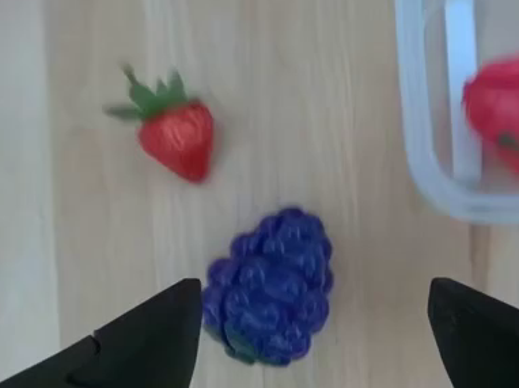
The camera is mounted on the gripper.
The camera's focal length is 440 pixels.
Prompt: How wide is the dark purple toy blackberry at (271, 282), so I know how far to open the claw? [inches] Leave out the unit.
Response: 1.8

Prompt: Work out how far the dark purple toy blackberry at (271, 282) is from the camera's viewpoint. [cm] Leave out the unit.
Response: 15.8

